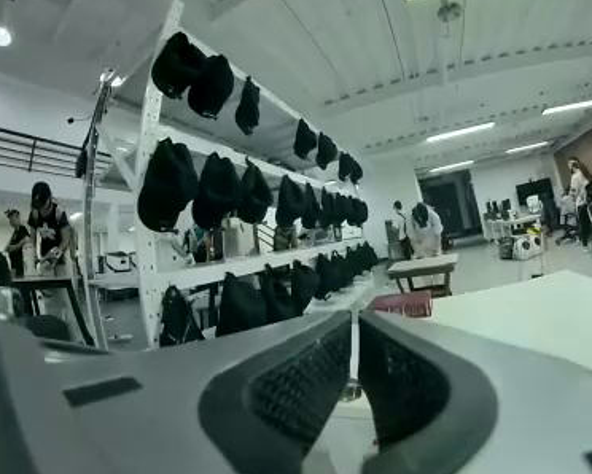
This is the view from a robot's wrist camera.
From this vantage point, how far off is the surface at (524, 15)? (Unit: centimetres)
101.0

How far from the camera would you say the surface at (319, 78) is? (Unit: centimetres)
241.8

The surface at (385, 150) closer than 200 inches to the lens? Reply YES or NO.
YES.

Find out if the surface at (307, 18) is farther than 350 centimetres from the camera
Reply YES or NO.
NO.

